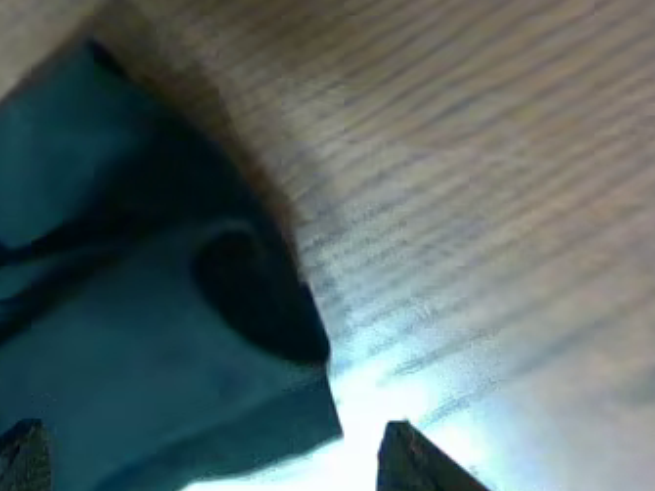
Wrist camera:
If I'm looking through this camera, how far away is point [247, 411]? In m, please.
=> About 0.170 metres.
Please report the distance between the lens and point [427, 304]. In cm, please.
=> I'd estimate 16.7 centimetres.
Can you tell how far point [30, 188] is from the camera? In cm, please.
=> It's about 14.7 centimetres away.
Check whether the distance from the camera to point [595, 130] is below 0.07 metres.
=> no
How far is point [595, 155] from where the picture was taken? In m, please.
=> Its depth is about 0.159 metres.
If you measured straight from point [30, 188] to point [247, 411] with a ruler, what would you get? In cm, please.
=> My estimate is 8.1 centimetres.
